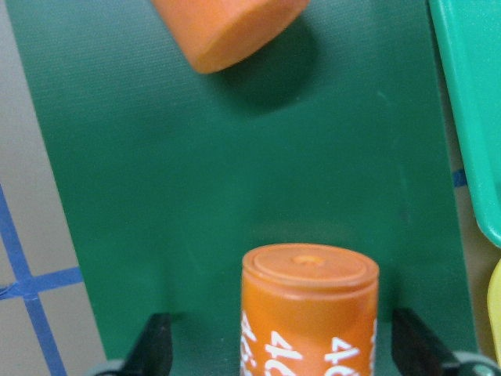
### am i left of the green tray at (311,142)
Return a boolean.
True

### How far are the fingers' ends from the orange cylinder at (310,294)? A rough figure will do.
It measures 6 cm.

